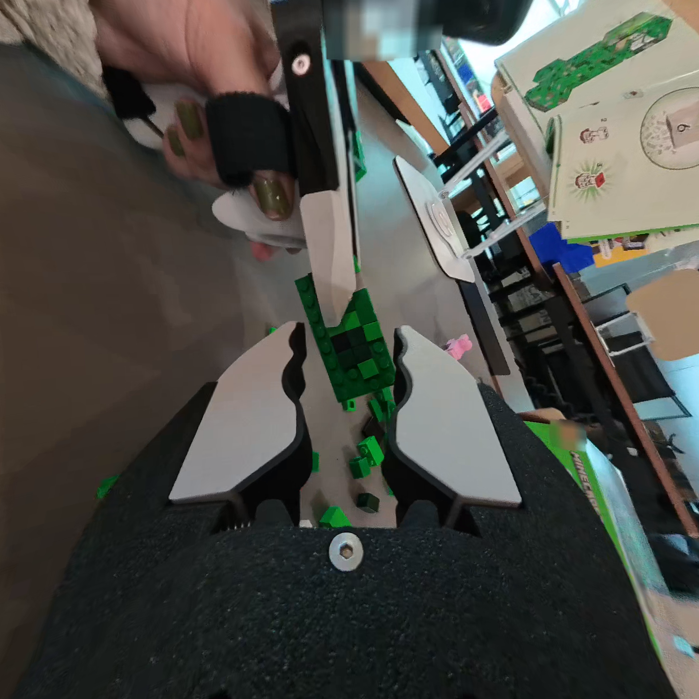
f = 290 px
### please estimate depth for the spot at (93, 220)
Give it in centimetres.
Approximately 12.7 cm.

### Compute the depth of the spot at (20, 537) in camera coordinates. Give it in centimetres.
The camera is 8.3 cm from the spot at (20, 537).

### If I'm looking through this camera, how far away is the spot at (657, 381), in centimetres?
181.6 cm, roughly.

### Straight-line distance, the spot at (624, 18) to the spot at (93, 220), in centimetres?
About 65.6 cm.

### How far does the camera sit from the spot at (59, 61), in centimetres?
The depth is 12.5 cm.

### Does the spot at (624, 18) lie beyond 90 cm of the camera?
no

